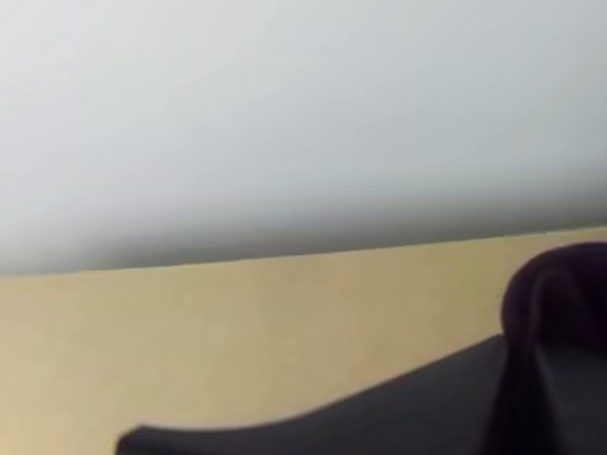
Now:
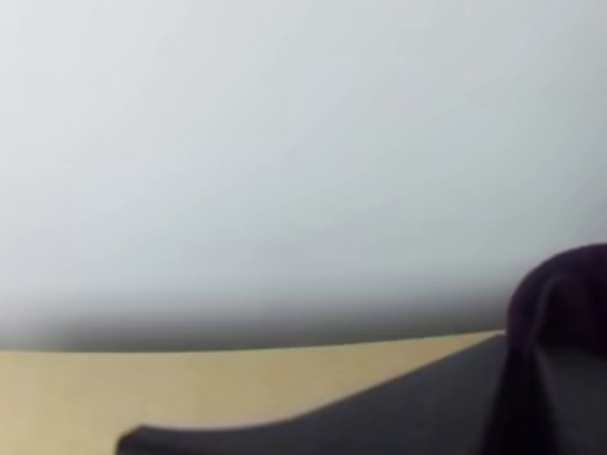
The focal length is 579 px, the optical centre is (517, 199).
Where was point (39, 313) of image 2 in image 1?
[90, 236]
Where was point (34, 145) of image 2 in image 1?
[77, 45]
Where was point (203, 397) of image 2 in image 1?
[271, 310]
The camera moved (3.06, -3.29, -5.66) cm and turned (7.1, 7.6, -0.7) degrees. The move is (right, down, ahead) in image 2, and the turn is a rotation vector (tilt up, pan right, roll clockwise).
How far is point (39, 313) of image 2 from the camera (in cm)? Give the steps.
Match in image 1: (90, 236)
Lens distortion: too large to triangulate
Estimated depth ≈ 39.3 cm
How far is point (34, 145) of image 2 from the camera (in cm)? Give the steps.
Match in image 1: (77, 45)
Lens distortion: too large to triangulate
Estimated depth ≈ 33.2 cm
